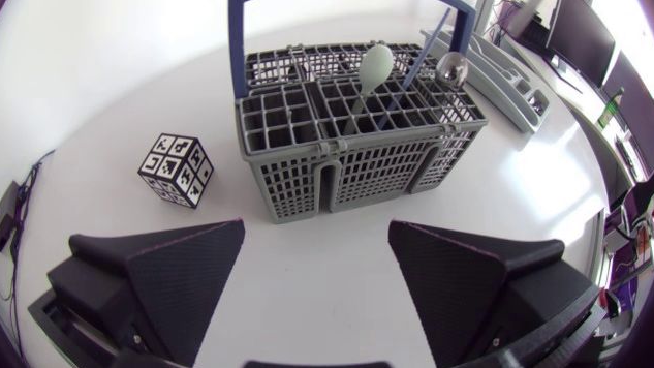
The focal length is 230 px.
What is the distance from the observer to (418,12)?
746 mm

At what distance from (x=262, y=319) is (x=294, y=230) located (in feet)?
0.328

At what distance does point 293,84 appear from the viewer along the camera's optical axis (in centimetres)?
18.0

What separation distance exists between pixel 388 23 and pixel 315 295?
2.467 feet

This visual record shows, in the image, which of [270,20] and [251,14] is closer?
[251,14]

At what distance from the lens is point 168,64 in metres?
0.404

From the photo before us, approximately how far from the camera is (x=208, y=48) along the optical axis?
0.441 m

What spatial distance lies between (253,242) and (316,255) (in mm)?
67

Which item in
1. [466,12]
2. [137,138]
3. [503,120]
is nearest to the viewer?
[466,12]

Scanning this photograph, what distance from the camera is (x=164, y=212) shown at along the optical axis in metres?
0.238

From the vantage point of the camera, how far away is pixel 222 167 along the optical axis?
0.277 metres

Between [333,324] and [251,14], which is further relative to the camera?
[251,14]

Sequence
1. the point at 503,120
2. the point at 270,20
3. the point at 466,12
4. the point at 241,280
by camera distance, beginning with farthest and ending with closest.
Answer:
the point at 270,20
the point at 503,120
the point at 241,280
the point at 466,12

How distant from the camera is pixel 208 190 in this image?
259mm

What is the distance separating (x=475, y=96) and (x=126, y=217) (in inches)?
25.80

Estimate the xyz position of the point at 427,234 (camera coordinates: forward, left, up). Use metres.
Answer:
(0.074, -0.034, -0.018)

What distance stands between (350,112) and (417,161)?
78mm

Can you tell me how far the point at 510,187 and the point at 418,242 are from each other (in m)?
0.325

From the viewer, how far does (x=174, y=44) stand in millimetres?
377

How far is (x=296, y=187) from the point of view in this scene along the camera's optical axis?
19.0cm

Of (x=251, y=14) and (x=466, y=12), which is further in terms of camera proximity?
(x=251, y=14)

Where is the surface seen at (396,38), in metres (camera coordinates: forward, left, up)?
(0.520, -0.191, 0.384)

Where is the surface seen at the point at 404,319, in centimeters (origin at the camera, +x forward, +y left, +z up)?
(19.5, -7.7, -13.5)
